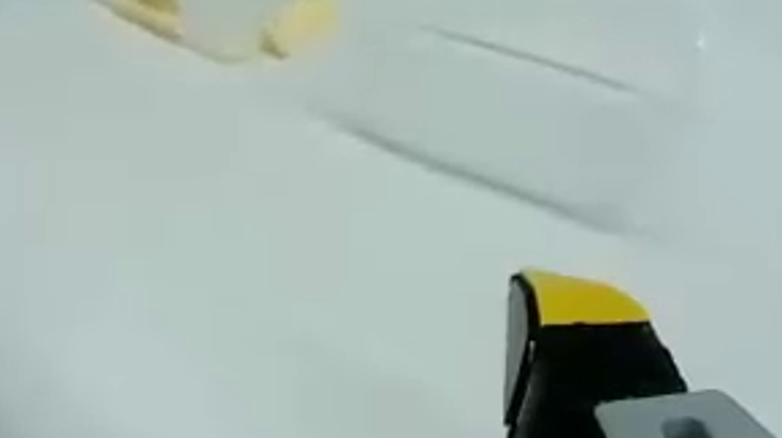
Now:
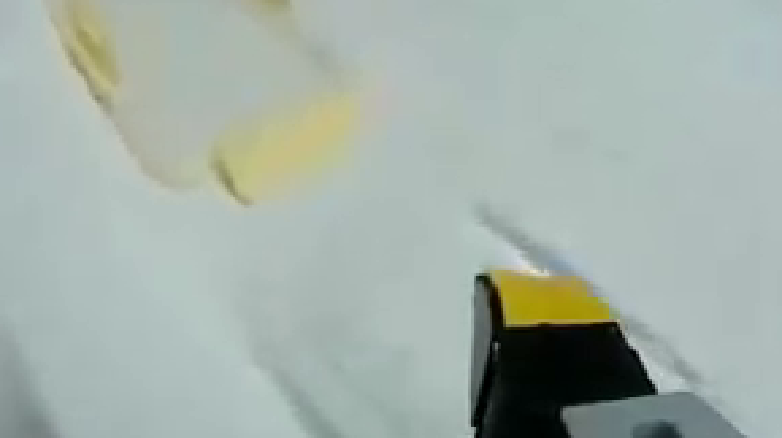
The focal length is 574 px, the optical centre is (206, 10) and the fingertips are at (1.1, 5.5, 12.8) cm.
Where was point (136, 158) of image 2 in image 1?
[198, 52]
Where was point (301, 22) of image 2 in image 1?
out of view
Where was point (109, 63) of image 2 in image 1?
[168, 2]
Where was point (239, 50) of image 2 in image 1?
out of view
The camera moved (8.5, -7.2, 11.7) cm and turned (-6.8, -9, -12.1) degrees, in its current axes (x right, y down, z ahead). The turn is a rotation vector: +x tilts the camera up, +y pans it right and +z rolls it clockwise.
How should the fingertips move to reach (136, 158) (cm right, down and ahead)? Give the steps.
In image 1: (198, 52)
Lens distortion: small
Without the rotation = (198, 52) rotated by (6.8, 9, 12.1) degrees = (287, -9)
Shift in y = -9 - 158 = -167 px
Pixels from centre = -9 - 10 = -19 px
Depth = (focal length * move down - pixels from centre * move ahead) / shift = (574 * (-7.2) - (-19) * 11.7) / (-167) = (-4132.8 - (-222.3)) / (-167) = -3910.5 / (-167) = 23.4 cm
Right of the camera ≈ -2.9 cm
Down from the camera ≈ 6.2 cm
Offset = (right, down, depth) - fingertips = (-2.9, 6.2, 23.4) - (1.1, 5.5, 12.8) = (-4.0, 0.7, 10.6) cm
Is that point where the fingertips would close? no
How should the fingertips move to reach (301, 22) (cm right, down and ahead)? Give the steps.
In image 1: out of view, so can't triangulate
Depth by eye ≈ 31.0 cm
Right of the camera = (x - centre x) * depth / focal length = (301 - 206) * 31.0 / 574 = 5.1 cm
Down from the camera = (y - centre y) * depth / focal length = (22 - 10) * 31.0 / 574 = 0.6 cm
Offset = (right, down, depth) - fingertips = (5.1, 0.6, 31.0) - (1.1, 5.5, 12.8) = (4.0, -4.9, 18.2) cm
Is that point where the fingertips would close? no
